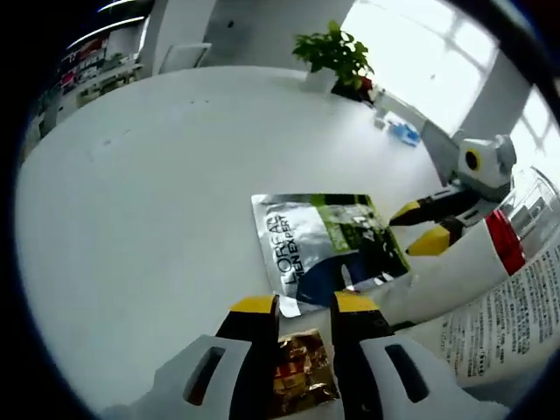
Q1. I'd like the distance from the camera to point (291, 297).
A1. 0.130 meters.

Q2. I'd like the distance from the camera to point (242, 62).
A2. 1.773 meters.

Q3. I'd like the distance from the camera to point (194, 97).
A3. 0.319 meters.

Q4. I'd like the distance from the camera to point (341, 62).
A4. 0.553 meters.

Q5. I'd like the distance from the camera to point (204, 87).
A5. 0.383 meters.

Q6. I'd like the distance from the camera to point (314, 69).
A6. 0.575 meters.

